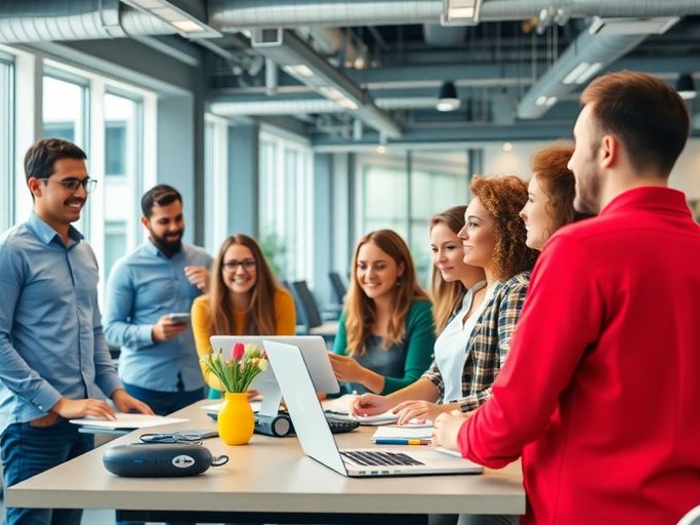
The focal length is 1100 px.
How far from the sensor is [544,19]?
19.0 ft

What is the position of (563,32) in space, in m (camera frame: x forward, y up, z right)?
(11.73, 2.44, 2.26)

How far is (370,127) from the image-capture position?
16436 mm

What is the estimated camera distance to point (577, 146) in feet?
6.43

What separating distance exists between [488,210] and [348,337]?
1291 mm

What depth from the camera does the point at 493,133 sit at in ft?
49.5

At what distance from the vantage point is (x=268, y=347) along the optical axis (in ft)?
8.78

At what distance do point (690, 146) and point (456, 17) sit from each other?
35.9 ft

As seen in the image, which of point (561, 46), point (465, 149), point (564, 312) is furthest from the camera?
point (465, 149)

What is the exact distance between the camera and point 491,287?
2.89 meters

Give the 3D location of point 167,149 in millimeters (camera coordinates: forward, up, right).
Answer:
(10068, 1039, -1674)

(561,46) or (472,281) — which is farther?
(561,46)

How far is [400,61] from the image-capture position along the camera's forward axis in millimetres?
11894

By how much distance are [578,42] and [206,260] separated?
12.3ft

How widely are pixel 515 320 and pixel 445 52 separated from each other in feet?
31.8

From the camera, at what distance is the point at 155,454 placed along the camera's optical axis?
2.31m

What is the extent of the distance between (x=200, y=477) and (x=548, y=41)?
938cm

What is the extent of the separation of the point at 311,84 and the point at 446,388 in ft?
18.5

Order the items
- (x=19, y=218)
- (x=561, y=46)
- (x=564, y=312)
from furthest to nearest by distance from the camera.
(x=561, y=46) → (x=19, y=218) → (x=564, y=312)

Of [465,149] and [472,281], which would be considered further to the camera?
[465,149]

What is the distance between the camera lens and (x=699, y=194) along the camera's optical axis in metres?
15.6

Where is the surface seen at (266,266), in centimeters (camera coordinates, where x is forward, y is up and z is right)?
(457, -1, -34)

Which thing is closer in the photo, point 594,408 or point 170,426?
point 594,408
